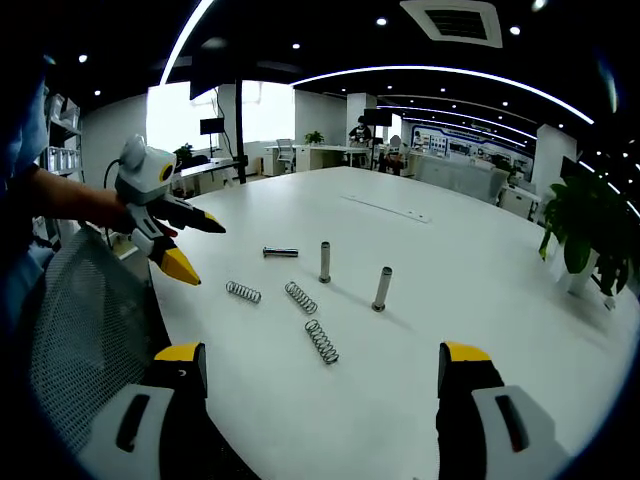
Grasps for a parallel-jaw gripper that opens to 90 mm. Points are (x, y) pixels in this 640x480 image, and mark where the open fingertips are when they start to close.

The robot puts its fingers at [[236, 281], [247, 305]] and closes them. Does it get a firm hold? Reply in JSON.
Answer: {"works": false, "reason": "slips"}

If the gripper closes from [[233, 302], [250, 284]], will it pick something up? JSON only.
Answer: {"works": true}

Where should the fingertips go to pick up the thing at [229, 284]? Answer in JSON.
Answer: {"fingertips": [[234, 301], [249, 285]]}

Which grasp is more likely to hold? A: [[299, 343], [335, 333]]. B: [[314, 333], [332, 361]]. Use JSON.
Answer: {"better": "A", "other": "too_narrow"}

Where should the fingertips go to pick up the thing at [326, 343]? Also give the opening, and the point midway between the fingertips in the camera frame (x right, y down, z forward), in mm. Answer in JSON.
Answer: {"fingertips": [[303, 347], [335, 336]], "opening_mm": 36, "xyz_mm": [-4, 97, 202]}

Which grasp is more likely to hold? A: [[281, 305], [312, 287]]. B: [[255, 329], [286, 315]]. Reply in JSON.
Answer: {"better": "A", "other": "misses"}

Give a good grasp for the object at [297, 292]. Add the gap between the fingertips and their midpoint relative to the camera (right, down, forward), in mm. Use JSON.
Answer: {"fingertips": [[283, 302], [313, 291]], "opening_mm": 42, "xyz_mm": [-32, 62, 260]}

